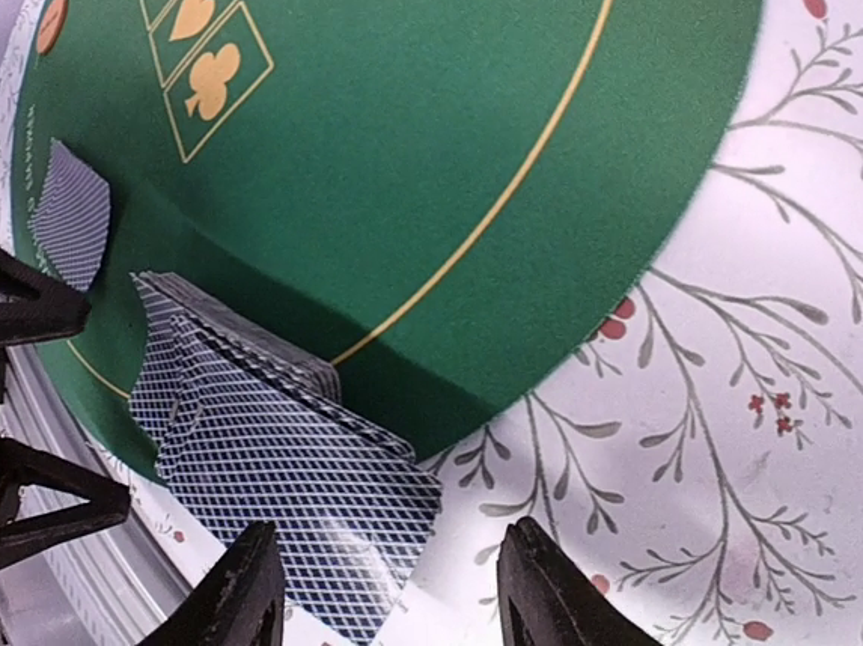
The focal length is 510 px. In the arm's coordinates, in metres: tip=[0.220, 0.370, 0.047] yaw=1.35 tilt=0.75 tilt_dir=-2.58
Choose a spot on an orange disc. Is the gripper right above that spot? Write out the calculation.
Orange disc: at (54, 17)
Spot straight below the gripper: (445, 507)
Offset right in the image: about -0.306 m
Offset up in the image: about 0.272 m
Image right, in the arm's axes = (cos(yaw), sin(yaw)) = (cos(1.35), sin(1.35)) = (0.219, 0.976)
Image up, in the arm's axes = (-sin(yaw), cos(yaw)) = (-0.976, 0.219)
Move = offset right * image right + offset up * image up = -0.306 * (0.219, 0.976) + 0.272 * (-0.976, 0.219) = (-0.332, -0.239) m
Target = tip + move = (0.220, 0.370) + (-0.332, -0.239) = (-0.112, 0.131) m
Length of the move = sqrt((-0.332)^2 + (-0.239)^2) = 0.409 m
Lined up (within 0.02 m)? 0.409 >= 0.02, so no
